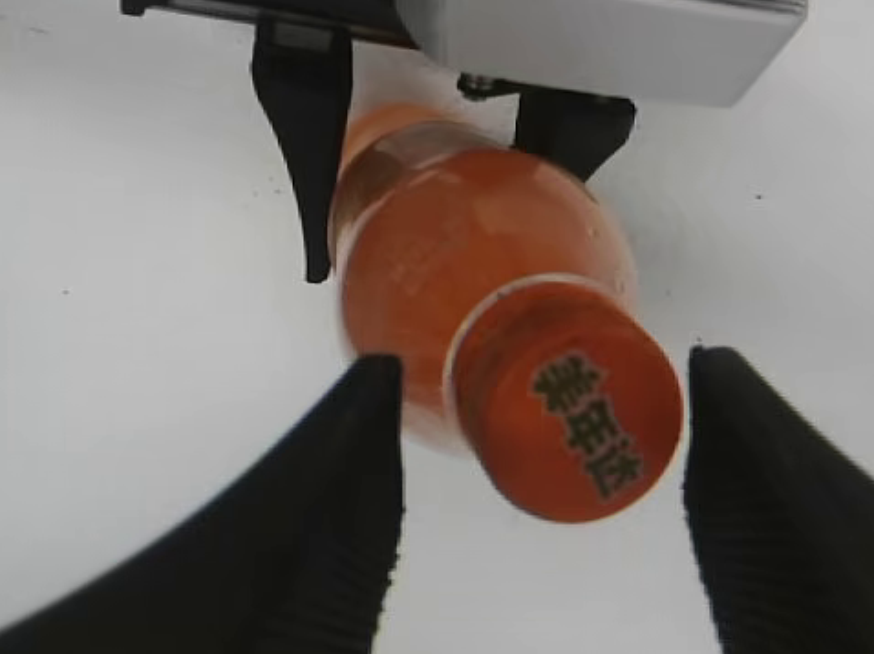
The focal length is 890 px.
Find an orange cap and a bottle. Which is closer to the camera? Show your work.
Orange cap: at (565, 390), depth ~ 11.3 cm
Bottle: at (485, 271), depth ~ 13.6 cm
Depths: 11.3 < 13.6
Closer: orange cap
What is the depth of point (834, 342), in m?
0.400
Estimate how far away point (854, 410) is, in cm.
40.8
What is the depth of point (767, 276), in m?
0.387
